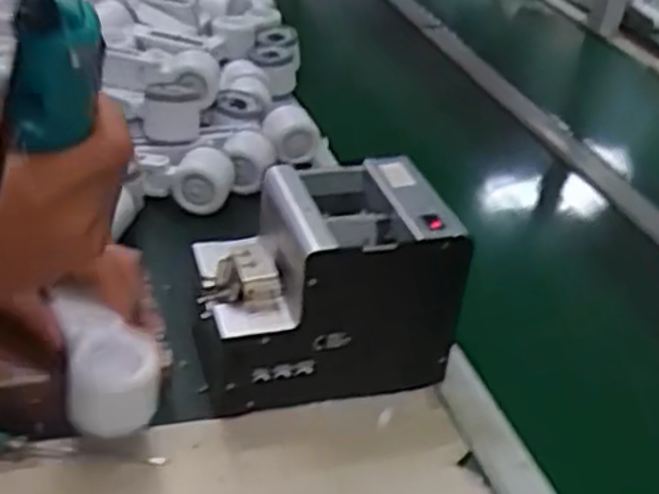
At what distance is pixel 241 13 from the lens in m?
1.096

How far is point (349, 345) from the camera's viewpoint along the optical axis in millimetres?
608

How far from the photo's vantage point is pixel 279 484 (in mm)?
569

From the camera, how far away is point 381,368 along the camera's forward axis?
632mm

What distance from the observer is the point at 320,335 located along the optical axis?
0.595m

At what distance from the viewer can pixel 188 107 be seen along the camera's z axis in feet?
2.818

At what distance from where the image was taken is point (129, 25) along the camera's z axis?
0.942m

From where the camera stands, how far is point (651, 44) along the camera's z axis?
1459mm

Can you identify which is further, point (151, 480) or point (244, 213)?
point (244, 213)

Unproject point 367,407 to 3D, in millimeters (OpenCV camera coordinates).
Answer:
(30, 123, 641)

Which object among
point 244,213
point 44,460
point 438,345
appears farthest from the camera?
point 244,213

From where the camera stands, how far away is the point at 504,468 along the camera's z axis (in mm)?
605

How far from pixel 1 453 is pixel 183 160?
1.173ft

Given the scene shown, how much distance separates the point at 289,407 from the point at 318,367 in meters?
0.045

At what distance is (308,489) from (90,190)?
0.266 metres

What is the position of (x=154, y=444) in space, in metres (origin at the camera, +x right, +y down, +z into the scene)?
(-0.123, 0.139, 0.584)

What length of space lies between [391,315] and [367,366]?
0.154 feet

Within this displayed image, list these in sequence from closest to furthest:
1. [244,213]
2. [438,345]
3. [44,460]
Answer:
[44,460]
[438,345]
[244,213]

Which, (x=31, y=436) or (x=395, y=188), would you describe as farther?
(x=395, y=188)

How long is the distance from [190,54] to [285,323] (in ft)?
1.423

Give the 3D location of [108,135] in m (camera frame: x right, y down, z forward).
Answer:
(-0.114, -0.057, 0.432)

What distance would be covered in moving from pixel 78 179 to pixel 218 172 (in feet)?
1.403
